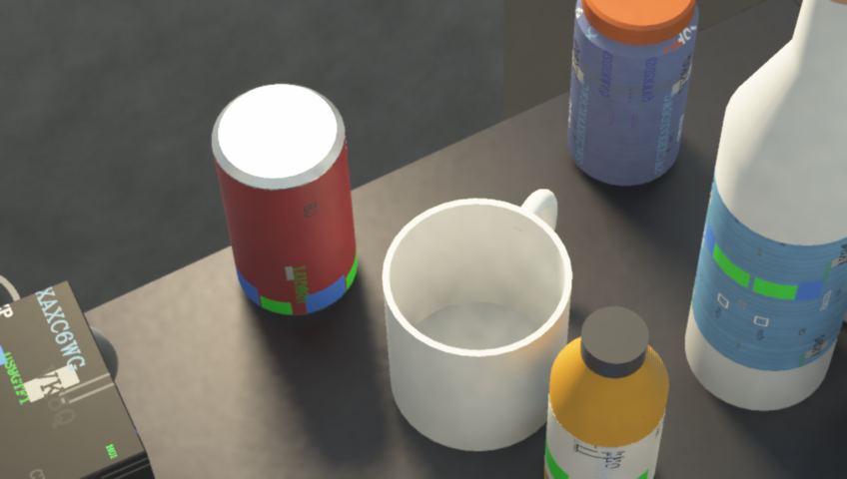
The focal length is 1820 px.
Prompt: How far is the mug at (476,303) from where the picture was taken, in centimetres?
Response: 97.4

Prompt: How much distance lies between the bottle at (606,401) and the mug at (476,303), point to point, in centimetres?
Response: 16.9

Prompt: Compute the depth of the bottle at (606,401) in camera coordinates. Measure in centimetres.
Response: 81.8

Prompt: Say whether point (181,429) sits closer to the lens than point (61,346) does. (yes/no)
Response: No

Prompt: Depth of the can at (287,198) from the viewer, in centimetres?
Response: 88.5

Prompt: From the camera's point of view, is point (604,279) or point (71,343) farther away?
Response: point (604,279)

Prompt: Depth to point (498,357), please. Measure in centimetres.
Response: 85.4

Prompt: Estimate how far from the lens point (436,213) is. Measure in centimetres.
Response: 89.9

